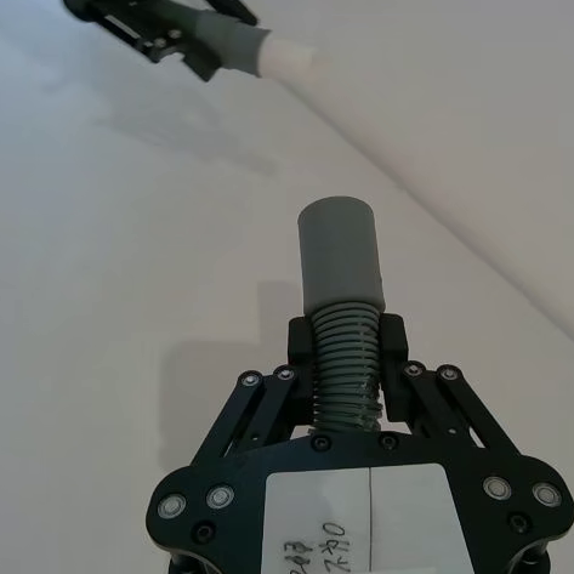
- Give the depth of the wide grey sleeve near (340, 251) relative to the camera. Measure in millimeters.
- Approx. 172 millimeters.
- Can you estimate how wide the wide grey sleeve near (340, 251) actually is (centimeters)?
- Approx. 2.9 centimeters.
